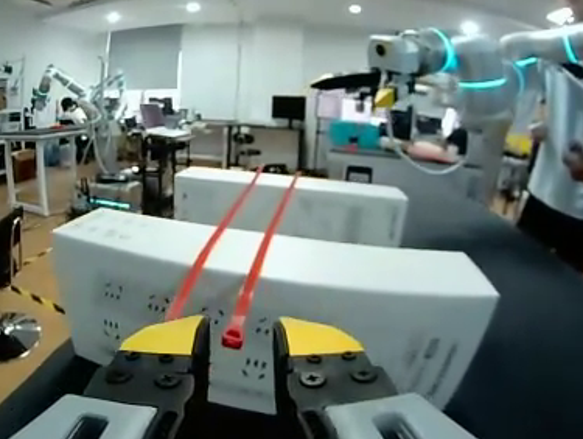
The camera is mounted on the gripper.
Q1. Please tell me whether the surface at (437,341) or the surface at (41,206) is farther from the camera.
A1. the surface at (41,206)

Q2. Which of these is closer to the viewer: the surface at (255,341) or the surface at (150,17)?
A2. the surface at (255,341)

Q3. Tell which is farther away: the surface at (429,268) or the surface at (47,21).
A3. the surface at (47,21)

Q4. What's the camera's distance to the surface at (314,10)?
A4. 4.03m

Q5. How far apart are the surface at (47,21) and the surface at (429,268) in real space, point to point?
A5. 5.80m

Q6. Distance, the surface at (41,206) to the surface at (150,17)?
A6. 3.59m

